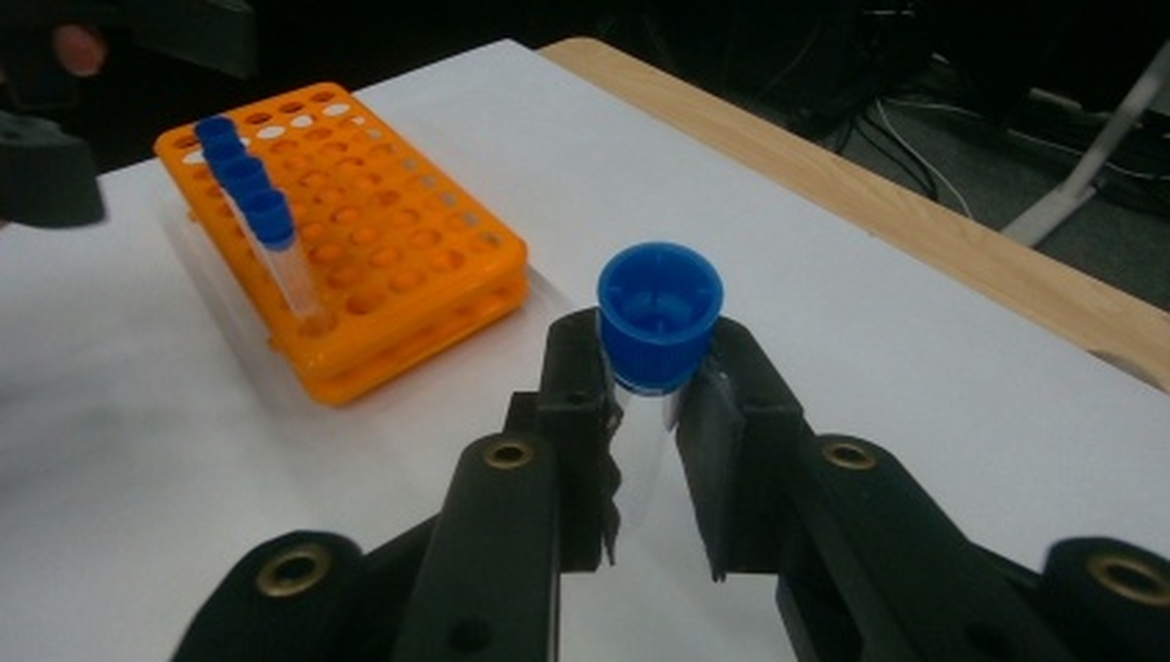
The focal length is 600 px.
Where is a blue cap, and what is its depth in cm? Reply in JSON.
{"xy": [660, 285], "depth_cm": 8.5}
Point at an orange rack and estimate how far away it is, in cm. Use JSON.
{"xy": [415, 260], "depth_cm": 29.9}
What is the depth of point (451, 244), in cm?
30.7
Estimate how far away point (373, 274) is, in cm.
29.2
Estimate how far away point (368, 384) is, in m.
0.285
